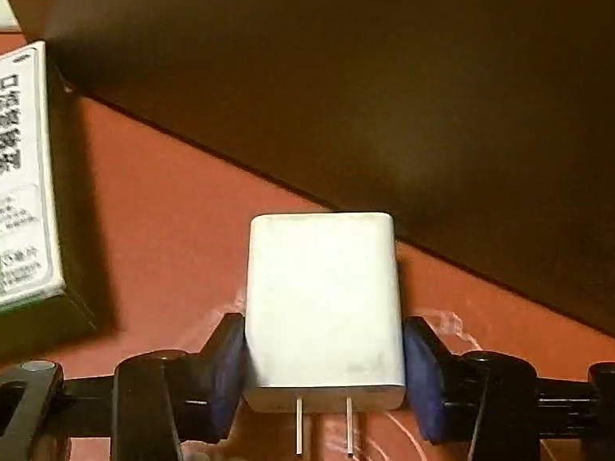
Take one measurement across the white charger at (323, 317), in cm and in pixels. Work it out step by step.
Actual size ≈ 4.8 cm
Endpoints: (321, 213), (325, 412)
Size in pixels = √((325 - 321)² + (412 - 213)²) = 199 px
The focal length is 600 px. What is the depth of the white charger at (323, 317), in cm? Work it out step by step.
Depth = focal length × actual size / size in pixels = 600 × 4.8 / 199 = 14.5 cm
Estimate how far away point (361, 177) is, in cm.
17.1
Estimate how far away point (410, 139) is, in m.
0.146
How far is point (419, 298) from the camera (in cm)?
17.7
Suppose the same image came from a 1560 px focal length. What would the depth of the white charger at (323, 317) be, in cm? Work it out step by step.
Depth = focal length × actual size / size in pixels = 1560 × 4.8 / 199 = 37.6 cm
